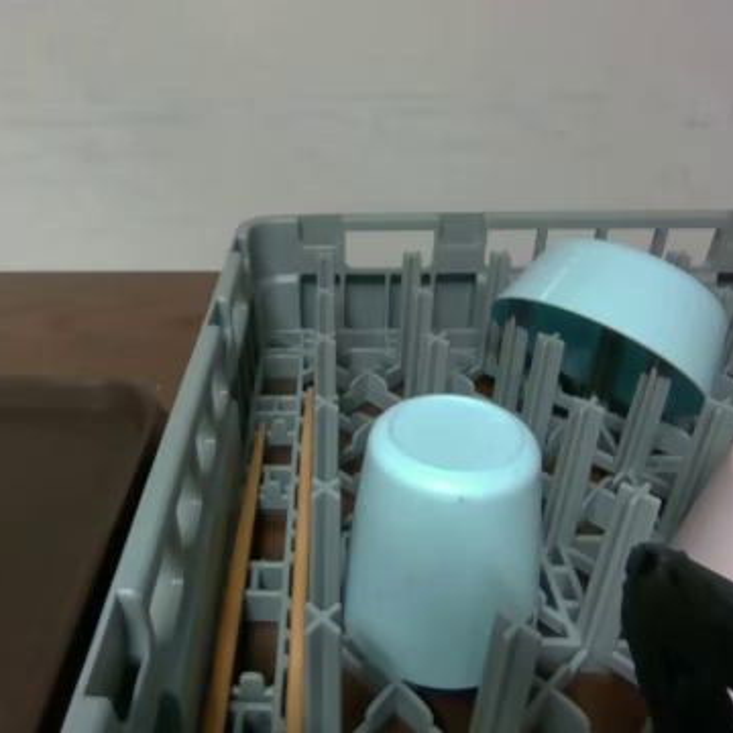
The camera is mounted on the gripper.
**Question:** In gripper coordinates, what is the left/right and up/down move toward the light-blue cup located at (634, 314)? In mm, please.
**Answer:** right: 160, down: 33

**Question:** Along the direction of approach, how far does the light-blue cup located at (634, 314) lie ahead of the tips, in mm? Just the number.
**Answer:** 211

